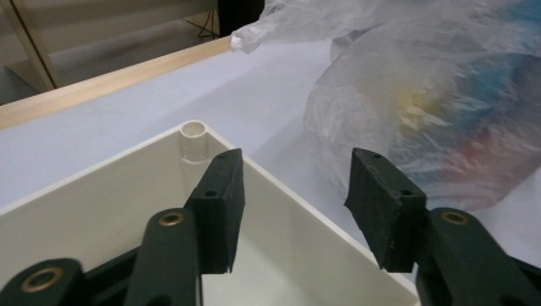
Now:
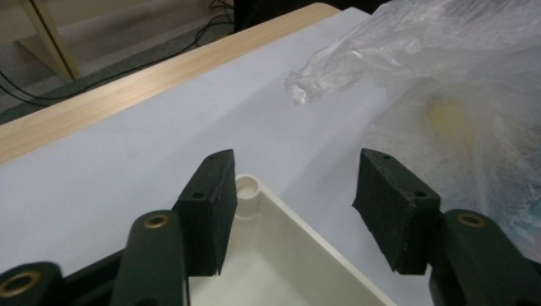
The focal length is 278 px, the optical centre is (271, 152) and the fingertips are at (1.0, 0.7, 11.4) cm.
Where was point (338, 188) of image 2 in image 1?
[297, 157]
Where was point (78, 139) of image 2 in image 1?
[50, 120]
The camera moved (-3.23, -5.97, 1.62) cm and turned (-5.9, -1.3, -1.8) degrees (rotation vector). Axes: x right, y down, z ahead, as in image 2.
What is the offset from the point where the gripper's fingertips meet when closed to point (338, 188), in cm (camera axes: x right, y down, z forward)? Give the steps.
Same point in image 1: (297, 157)
Lens distortion: small
Corrected for the turn = (297, 157) rotated by (5.9, 1.3, 1.8) degrees = (304, 129)
Parallax in y = 129 - 188 = -59 px
Pixels from centre = 129 - 152 = -23 px
Depth = (focal length × move down - pixels from centre × move ahead) / parallax = (278 × (-5.97) - (-23) × 1.62) / (-59) = (-1659.66 - (-37.26)) / (-59) = -1622.4 / (-59) = 27.5 cm
Right of the camera = (x - centre x) × depth / focal length = (338 - 271) × 27.5 / 278 = 6.6 cm
Down from the camera = (y - centre y) × depth / focal length = (188 - 152) × 27.5 / 278 = 3.6 cm
From the fingertips = (right, down, depth) - fingertips = (6.6, 3.6, 27.5) - (1.0, 0.7, 11.4) = (5.6, 2.9, 16.1) cm
Is that point where the fingertips would close? no
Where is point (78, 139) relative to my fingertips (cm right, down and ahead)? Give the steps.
Same point in image 1: (50, 120)
Lens distortion: small
Corrected for the turn = (50, 120) rotated by (5.9, 1.3, 1.8) degrees = (58, 84)
Parallax in y = 84 - 139 = -55 px
Pixels from centre = 84 - 152 = -68 px
Depth = (focal length × move down - pixels from centre × move ahead) / parallax = (278 × (-5.97) - (-68) × 1.62) / (-55) = (-1659.66 - (-110.16)) / (-55) = -1549.5 / (-55) = 28.2 cm
Right of the camera ≈ -19.8 cm
Down from the camera ≈ -1.4 cm
From the fingertips = (right, down, depth) - fingertips = (-19.8, -1.4, 28.2) - (1.0, 0.7, 11.4) = (-20.8, -2.1, 16.8) cm
Is that point where the fingertips would close? no
